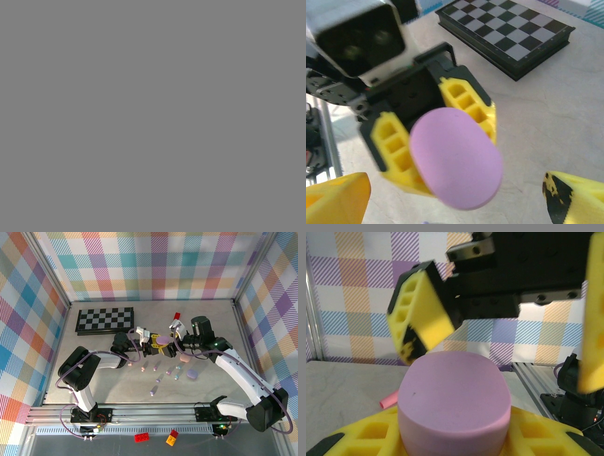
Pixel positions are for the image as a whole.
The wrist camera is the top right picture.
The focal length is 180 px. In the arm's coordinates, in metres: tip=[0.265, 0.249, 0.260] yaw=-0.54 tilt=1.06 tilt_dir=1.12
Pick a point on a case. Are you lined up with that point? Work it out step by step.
Case: at (455, 158)
Going straight down, the gripper lands at: (455, 182)
Gap right in the image ≈ 0.001 m
Gap up in the image ≈ 0.011 m
Image right, in the arm's axes = (cos(yaw), sin(yaw)) = (cos(-0.54), sin(-0.54)) = (0.858, -0.514)
Image up, in the arm's axes = (-sin(yaw), cos(yaw)) = (0.514, 0.858)
Move = gap right × image right + gap up × image up = 0.001 × (0.858, -0.514) + 0.011 × (0.514, 0.858) = (0.007, 0.009) m
Target = tip + move = (0.265, 0.249) + (0.007, 0.009) = (0.272, 0.258) m
Length of the move = √(0.007² + 0.009²) = 0.011 m
Lined up (within 0.02 m)? 0.011 < 0.02, so yes
